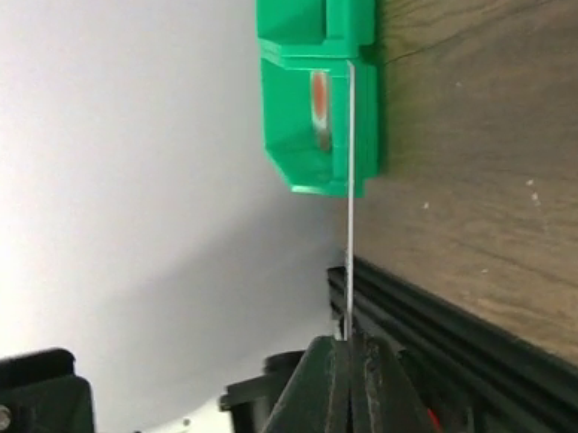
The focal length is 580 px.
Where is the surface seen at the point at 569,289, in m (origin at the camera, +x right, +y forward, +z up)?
(0.139, 0.280, -0.036)

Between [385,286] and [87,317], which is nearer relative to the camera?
[385,286]

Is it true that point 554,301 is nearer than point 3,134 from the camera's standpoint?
Yes

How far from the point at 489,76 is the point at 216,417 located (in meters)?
0.313

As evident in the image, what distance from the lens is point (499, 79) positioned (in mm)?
313

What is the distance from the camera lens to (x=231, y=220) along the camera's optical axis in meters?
0.756

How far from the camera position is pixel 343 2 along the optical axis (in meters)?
0.449

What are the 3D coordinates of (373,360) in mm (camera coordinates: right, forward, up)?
(12, 84, -20)

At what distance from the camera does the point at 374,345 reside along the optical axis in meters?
0.089

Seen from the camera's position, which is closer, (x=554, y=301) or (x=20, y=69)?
(x=554, y=301)

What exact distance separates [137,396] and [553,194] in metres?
0.622

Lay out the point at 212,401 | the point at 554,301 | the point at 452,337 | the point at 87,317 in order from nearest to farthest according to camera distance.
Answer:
the point at 554,301 → the point at 452,337 → the point at 212,401 → the point at 87,317

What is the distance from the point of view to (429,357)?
0.463 m

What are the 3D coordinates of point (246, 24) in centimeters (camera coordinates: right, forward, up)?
(-5.4, 73.2, 24.6)

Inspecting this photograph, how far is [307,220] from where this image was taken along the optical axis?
0.774 m

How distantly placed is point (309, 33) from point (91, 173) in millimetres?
314

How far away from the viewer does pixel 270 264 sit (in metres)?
0.772

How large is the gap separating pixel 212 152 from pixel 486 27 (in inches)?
18.67

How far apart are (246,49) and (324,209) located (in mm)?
231

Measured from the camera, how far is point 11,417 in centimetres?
17.6

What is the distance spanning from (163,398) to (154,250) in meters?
0.187

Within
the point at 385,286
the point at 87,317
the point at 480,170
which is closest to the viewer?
the point at 480,170

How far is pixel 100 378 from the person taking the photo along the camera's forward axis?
2.446 feet
